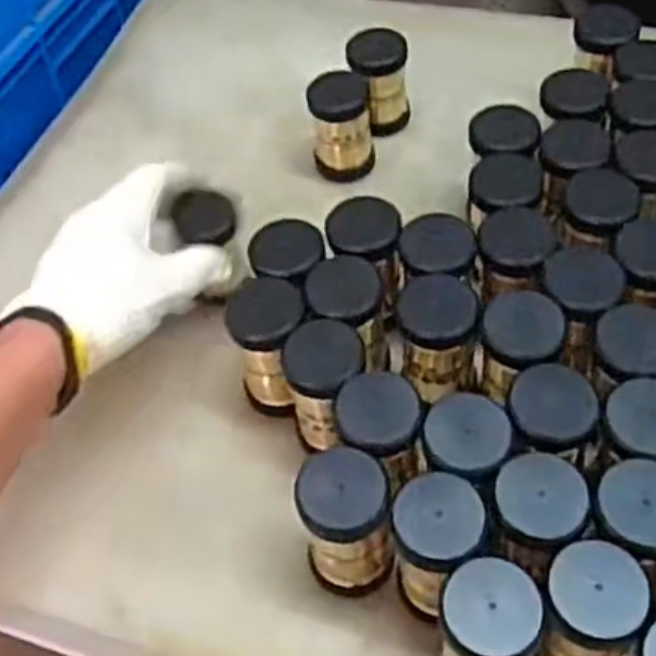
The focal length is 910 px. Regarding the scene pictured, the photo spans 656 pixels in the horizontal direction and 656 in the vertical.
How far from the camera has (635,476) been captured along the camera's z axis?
0.427 meters

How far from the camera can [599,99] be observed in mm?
593

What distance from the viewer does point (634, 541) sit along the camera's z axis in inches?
16.35

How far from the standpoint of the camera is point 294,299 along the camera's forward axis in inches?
20.14

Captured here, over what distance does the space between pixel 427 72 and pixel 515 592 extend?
468 millimetres

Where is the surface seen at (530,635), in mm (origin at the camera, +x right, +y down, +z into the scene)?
(85, 129, 397)

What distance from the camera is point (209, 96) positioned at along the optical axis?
2.483ft

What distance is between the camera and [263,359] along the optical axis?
0.538 meters

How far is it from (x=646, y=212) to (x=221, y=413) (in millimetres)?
285

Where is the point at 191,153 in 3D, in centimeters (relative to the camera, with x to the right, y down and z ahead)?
(-10.9, -13.9, 70.8)

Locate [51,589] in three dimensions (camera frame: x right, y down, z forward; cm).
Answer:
(-15.1, 14.1, 51.1)

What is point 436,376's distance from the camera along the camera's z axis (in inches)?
20.65

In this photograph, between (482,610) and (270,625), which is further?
(270,625)

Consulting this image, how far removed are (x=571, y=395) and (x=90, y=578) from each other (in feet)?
0.921

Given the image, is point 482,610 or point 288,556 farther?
point 288,556

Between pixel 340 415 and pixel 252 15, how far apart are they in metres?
0.497

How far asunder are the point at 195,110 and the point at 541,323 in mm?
388

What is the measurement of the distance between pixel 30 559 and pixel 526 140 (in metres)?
0.386

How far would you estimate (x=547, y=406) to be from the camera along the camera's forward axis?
45.9 cm

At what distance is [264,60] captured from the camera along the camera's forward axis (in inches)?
30.84

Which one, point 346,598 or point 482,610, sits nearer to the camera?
point 482,610
